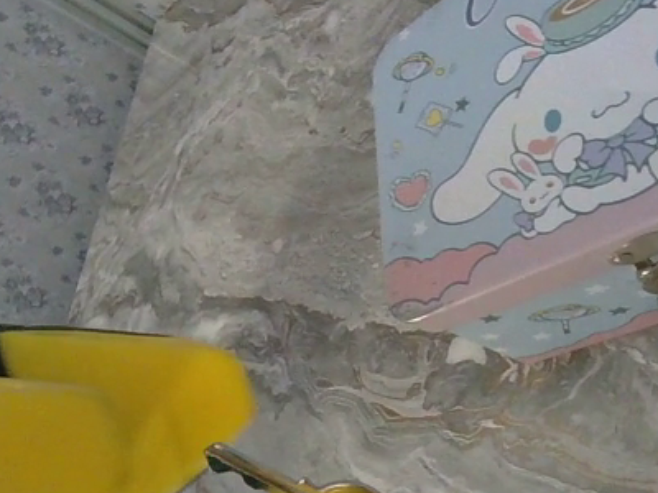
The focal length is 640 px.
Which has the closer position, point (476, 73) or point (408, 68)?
point (476, 73)

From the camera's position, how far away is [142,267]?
0.577 m

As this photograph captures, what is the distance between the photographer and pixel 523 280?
0.604 ft

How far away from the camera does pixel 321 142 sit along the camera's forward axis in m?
0.424

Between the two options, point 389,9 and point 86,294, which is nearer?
point 389,9

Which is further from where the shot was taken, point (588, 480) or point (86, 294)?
point (86, 294)

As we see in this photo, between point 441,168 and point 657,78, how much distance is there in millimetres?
74

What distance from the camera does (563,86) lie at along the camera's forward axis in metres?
0.194

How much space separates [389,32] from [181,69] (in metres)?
0.324

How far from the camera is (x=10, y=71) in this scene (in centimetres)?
73.7

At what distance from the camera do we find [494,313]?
20.5 centimetres

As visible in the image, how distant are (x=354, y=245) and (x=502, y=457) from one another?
153mm

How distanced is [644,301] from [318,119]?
28.0 cm

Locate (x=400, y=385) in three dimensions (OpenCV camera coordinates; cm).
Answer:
(3.4, 6.6, 30.1)

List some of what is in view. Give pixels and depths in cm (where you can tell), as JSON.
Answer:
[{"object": "cartoon-printed tin", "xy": [630, 84], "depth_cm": 17.6}, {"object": "key", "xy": [245, 469]}]

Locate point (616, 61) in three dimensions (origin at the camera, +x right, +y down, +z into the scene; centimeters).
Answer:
(8.2, -5.3, 18.2)

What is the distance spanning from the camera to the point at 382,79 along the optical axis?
26.6 cm

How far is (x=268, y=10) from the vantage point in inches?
21.97
